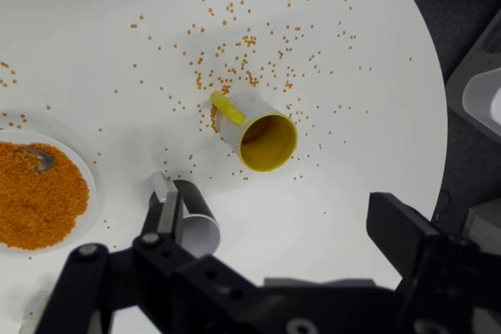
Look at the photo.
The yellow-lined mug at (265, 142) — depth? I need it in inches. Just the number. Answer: 20
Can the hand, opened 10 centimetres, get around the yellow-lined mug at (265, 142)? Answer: Yes
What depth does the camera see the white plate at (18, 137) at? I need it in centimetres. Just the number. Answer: 42
